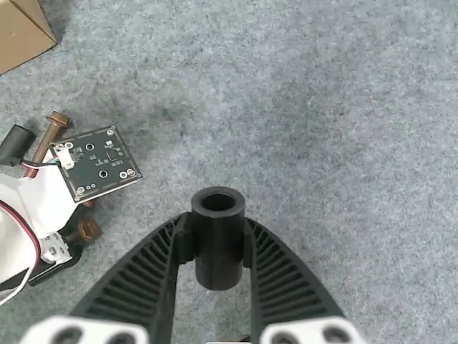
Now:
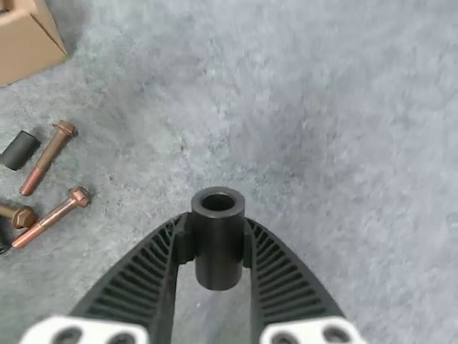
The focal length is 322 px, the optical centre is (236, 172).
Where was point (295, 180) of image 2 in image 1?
[301, 162]
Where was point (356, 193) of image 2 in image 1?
[365, 172]
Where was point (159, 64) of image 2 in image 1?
[153, 46]
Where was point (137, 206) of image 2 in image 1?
[138, 197]
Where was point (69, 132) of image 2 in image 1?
[64, 123]
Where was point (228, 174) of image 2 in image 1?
[231, 159]
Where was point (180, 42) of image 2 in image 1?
[173, 20]
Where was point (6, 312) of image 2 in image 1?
[14, 309]
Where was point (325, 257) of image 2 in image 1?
[335, 240]
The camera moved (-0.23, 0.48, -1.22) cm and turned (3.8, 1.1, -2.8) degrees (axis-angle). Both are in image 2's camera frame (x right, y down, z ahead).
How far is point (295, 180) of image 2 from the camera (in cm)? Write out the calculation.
Match in image 1: (301, 162)
Lens distortion: small
Corrected for the turn = (301, 162) rotated by (-3.8, -1.1, 2.8) degrees = (295, 186)
Parallax in y = 186 - 180 = 6 px, too small to triangulate
Depth by eye: about 30.0 cm
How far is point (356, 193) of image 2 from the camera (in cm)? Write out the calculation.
Match in image 1: (365, 172)
Lens distortion: small
Corrected for the turn = (365, 172) rotated by (-3.8, -1.1, 2.8) degrees = (358, 199)
Parallax in y = 199 - 193 = 6 px, too small to triangulate
Depth by eye: about 29.8 cm
